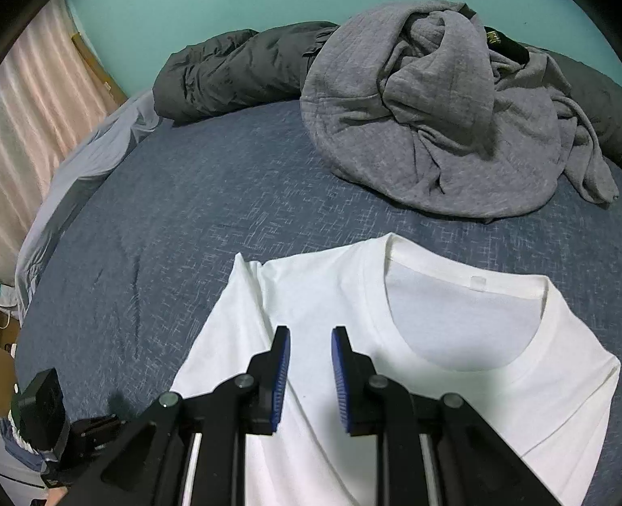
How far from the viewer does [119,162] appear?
70.0 centimetres

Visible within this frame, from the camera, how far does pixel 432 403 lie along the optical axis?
2.75 inches

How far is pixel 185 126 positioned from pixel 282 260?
0.695 metres

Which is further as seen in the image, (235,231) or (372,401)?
(235,231)

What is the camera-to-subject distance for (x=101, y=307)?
0.300 m

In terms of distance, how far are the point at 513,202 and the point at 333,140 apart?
242mm

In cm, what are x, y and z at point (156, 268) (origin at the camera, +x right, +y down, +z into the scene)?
(-22.3, 1.9, 30.9)

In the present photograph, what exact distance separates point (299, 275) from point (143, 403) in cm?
23.5

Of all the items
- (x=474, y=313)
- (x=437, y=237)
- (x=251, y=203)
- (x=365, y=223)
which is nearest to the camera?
(x=474, y=313)

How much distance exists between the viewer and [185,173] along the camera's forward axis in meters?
0.449

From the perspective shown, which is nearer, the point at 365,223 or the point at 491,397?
the point at 491,397

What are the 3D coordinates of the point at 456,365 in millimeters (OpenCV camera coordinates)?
(116, 87, 156)

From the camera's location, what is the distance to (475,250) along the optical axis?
214 mm

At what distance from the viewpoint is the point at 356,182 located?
0.297 meters

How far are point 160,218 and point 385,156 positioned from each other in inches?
14.80

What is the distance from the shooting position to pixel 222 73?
0.481m

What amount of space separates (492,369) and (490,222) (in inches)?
6.44

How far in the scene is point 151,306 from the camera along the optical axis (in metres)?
0.272

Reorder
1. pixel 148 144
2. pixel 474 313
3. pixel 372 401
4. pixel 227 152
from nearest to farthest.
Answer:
pixel 372 401 < pixel 474 313 < pixel 227 152 < pixel 148 144

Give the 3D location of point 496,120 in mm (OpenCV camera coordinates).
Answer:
(275, -205, 253)

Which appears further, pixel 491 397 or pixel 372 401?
pixel 491 397

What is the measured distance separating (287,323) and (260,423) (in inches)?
5.64

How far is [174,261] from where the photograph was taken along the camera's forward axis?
0.304m
